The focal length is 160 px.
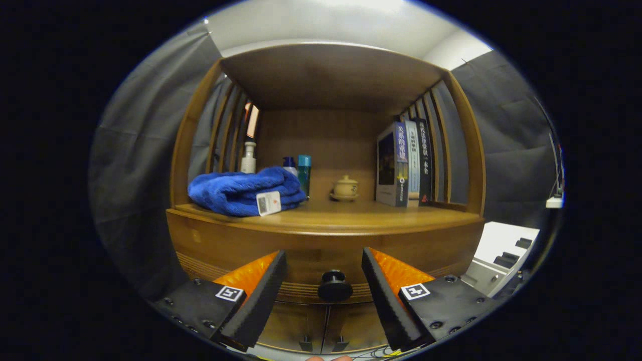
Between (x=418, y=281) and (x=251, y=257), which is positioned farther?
(x=251, y=257)

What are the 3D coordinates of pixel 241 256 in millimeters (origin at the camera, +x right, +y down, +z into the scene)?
(-124, 125, 189)

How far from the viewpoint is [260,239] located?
0.631ft

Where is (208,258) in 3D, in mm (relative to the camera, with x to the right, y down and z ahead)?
(-201, 150, 188)

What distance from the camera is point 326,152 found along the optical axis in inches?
24.80

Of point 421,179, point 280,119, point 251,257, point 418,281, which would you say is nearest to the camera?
point 418,281

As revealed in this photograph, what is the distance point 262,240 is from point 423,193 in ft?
1.383

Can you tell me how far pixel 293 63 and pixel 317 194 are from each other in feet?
1.750

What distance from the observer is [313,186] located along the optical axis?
63.0cm

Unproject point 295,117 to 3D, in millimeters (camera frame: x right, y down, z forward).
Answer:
(-129, -315, 625)

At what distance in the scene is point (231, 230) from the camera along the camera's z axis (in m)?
0.193

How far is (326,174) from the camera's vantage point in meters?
0.631

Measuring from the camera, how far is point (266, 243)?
0.192m

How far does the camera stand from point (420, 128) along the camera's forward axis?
400mm

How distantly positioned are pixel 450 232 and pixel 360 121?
0.587 m

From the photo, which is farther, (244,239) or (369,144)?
(369,144)

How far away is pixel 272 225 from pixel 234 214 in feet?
0.217

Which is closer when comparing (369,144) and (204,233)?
(204,233)

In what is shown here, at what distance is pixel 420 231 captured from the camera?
0.195 meters

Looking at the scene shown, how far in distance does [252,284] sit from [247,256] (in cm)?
13.0

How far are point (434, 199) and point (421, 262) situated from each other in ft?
0.862

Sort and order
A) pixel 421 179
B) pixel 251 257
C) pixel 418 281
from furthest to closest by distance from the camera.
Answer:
pixel 421 179, pixel 251 257, pixel 418 281

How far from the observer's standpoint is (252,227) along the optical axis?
0.643 feet
